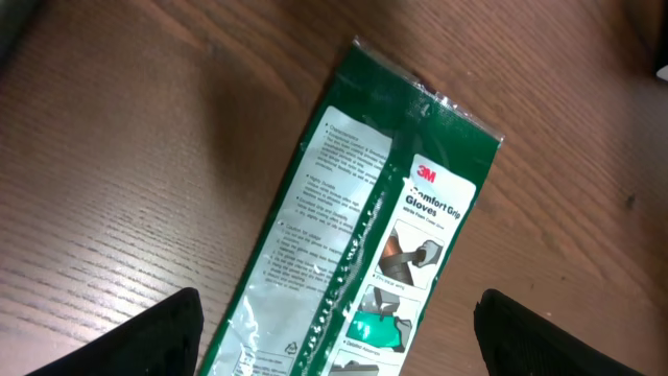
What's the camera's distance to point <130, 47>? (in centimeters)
18.4 centimeters

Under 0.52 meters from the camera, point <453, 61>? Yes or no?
Yes

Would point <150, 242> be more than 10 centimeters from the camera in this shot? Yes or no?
Yes

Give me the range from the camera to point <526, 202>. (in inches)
11.4 inches

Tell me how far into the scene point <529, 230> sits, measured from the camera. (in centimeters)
29.5 centimeters

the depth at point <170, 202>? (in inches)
7.8 inches

